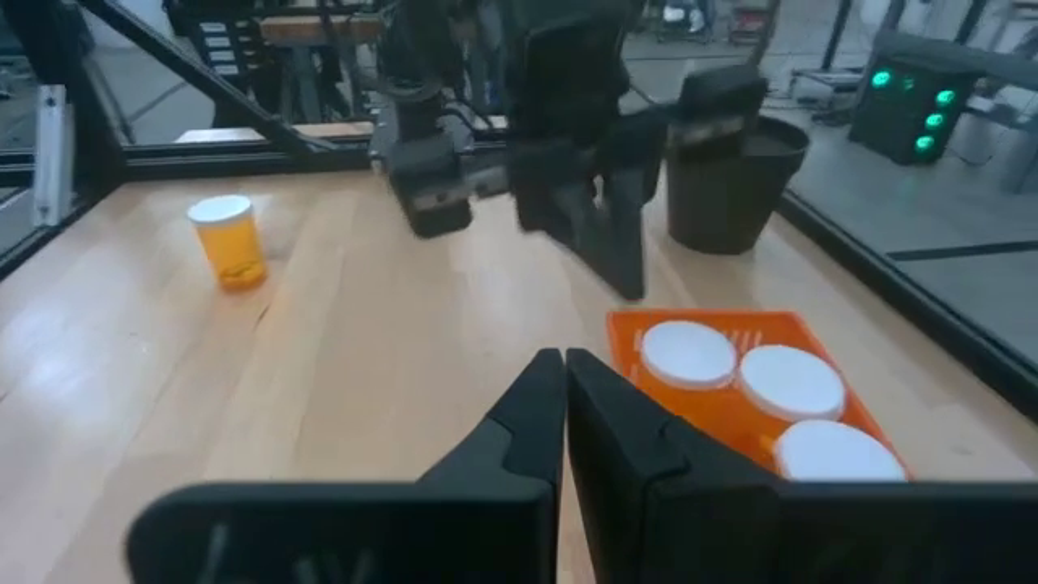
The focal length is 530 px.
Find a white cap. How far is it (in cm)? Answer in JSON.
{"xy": [827, 451], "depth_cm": 21.2}
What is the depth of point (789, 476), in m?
0.204
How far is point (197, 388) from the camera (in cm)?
32.9
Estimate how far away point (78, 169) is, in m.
0.547
